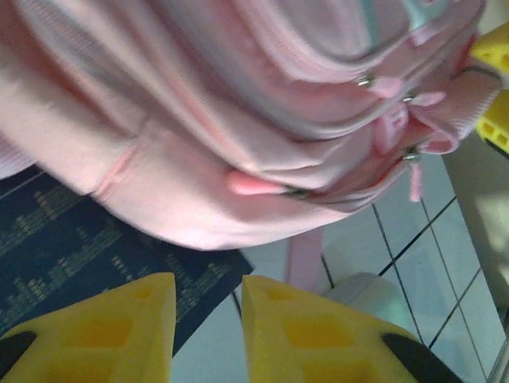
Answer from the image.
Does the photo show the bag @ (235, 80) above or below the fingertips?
Above
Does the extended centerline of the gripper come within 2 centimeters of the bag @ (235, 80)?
No
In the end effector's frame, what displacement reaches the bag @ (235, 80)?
Right 1.2 centimeters, then up 2.8 centimeters, then forward 9.3 centimeters
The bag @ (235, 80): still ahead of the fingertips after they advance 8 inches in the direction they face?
No
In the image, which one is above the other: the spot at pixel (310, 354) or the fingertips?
The fingertips
